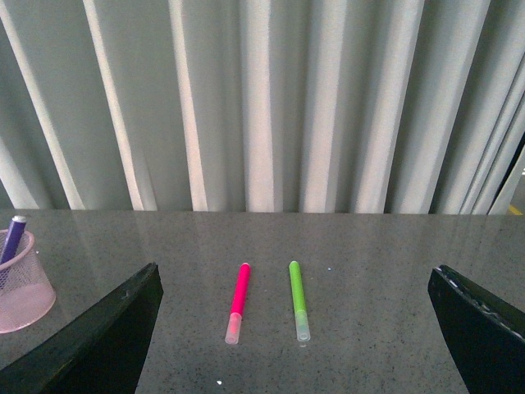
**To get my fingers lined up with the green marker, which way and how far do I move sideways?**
39 millimeters right.

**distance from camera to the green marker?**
443 millimeters.

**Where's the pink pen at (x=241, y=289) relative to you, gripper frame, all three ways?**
38 millimeters left; 262 millimeters down; 254 millimeters forward.

